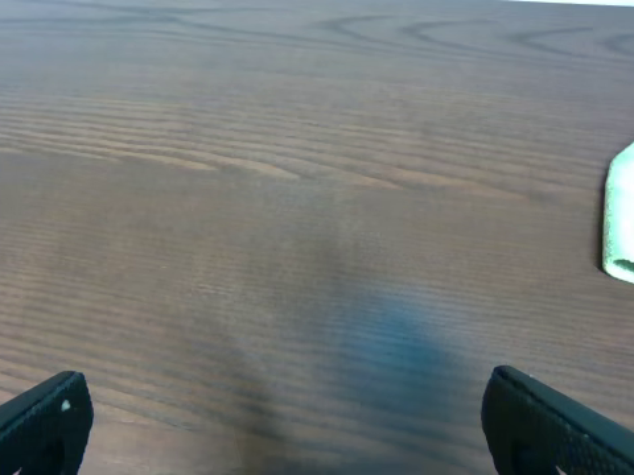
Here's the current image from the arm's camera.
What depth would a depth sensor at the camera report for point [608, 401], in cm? Approximately 22.2 cm
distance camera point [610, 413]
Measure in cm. Approximately 21.8 cm
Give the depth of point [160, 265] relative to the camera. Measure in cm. Approximately 25.7 cm
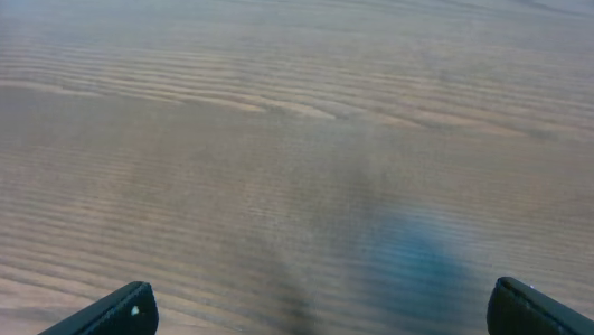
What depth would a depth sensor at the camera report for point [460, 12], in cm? Approximately 41.9 cm
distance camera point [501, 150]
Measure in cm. Approximately 27.9 cm
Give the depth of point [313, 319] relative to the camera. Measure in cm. Approximately 20.7 cm
